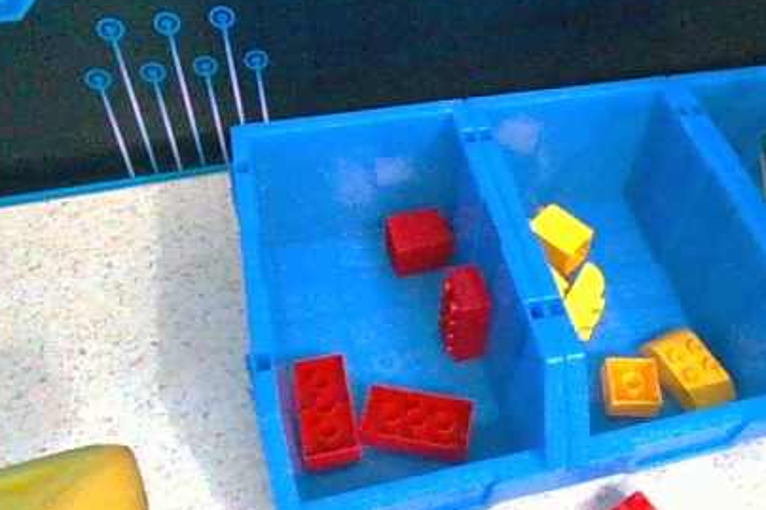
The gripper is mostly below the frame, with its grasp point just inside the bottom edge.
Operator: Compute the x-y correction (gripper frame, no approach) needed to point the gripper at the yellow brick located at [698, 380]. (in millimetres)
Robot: 139 mm right / 231 mm down
